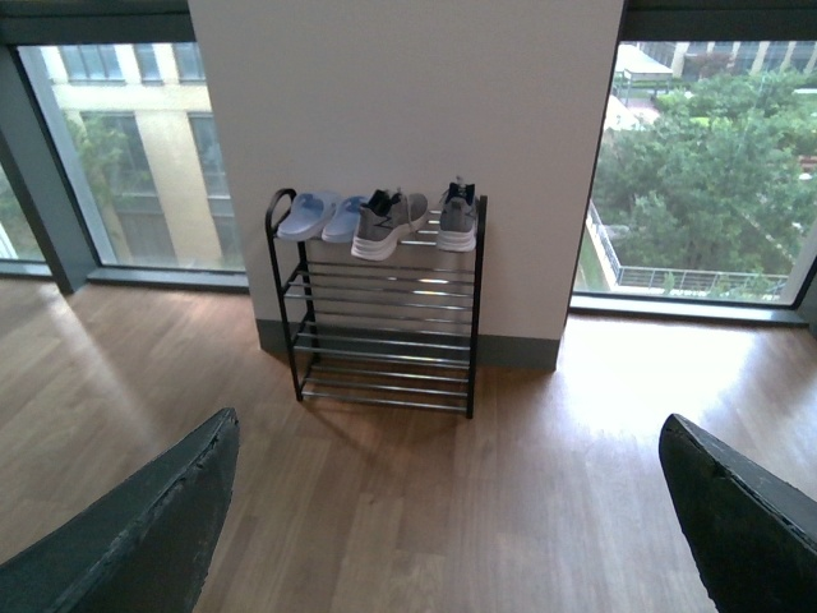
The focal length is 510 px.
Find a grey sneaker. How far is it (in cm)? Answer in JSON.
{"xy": [389, 217], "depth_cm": 111.6}
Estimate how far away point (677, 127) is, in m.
1.45
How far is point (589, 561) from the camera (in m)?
0.95
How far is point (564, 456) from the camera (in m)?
1.15
